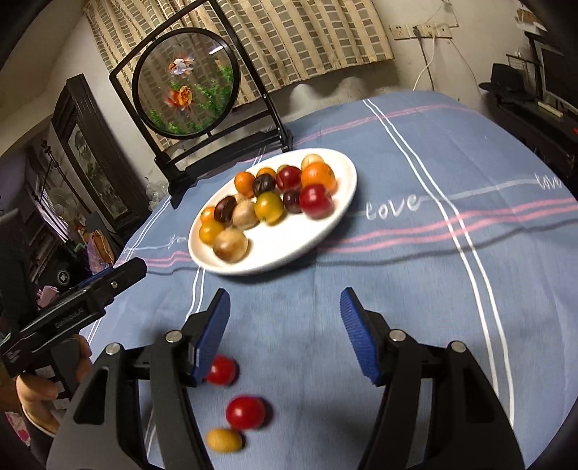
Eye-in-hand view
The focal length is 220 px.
### Check whether the surface at (358, 205) lies at a greater depth than the surface at (211, 326). Return a boolean.
True

### Ranking the surface at (318, 132) and the surface at (436, 111) by distance from the camera, which comes out farther?
The surface at (318, 132) lies farther out.

### Report the depth value at the surface at (159, 184).
1.404 metres from the camera.

### Range to the surface at (327, 349)?
Estimated at 0.157 metres.

### how far away is the surface at (181, 348) from the camera in this shot
Approximately 0.069 metres.

### How much is the distance from the surface at (358, 205) to the surface at (159, 184)?
It comes to 1.568 metres.

